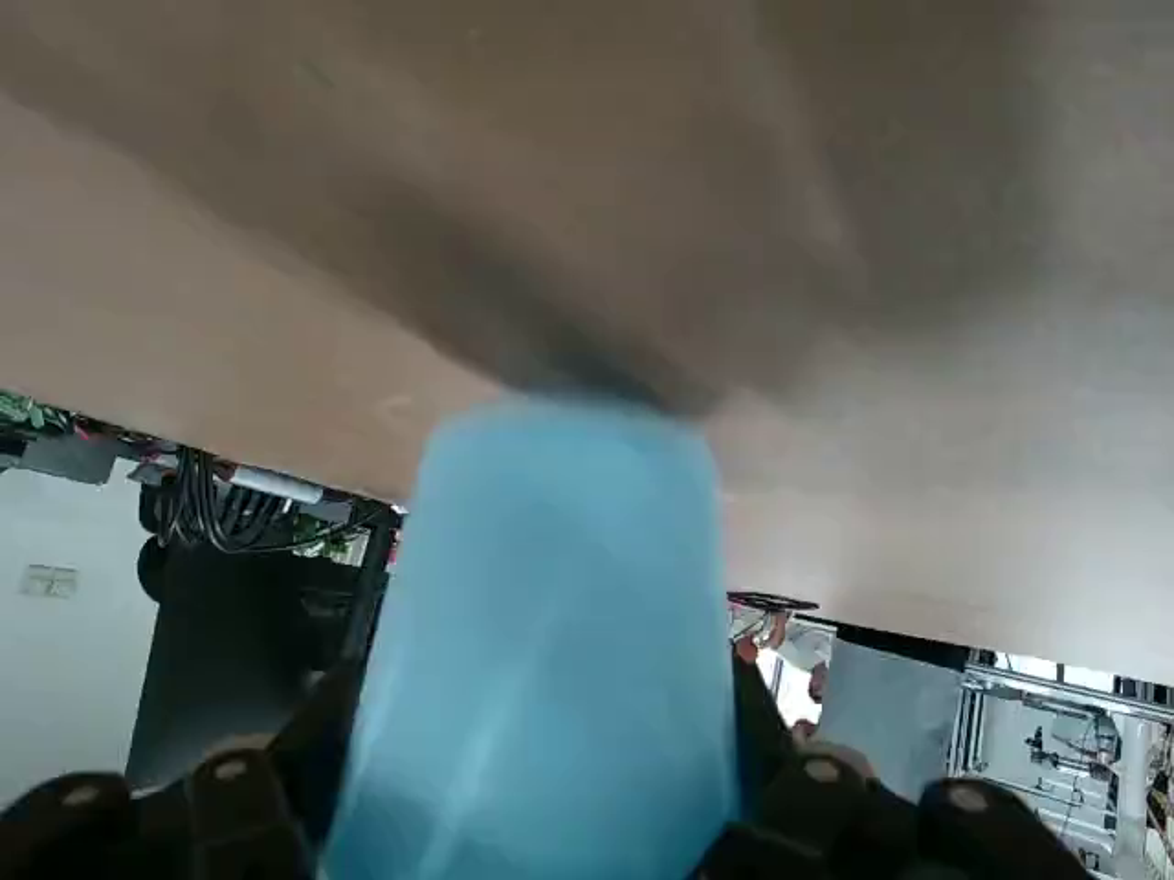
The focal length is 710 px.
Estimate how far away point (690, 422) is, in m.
0.158
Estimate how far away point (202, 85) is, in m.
0.075
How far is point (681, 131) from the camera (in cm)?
6.4
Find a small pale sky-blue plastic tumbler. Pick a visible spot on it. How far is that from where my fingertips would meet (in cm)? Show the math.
Where the fingertips would meet: pixel (552, 681), depth ≈ 15.6 cm
Small pale sky-blue plastic tumbler: pixel (543, 725), depth ≈ 11.2 cm
Ahead = object depth - fingertip depth = 11.2 - 15.6 = -4.4 cm
Right of the fingertips ≈ 0.1 cm
Down from the fingertips ≈ -0.7 cm
Distance = sqrt(ahead^2 + right^2 + down^2) = sqrt((-4.4)^2 + 0.1^2 + (-0.7)^2) = 4.5 cm
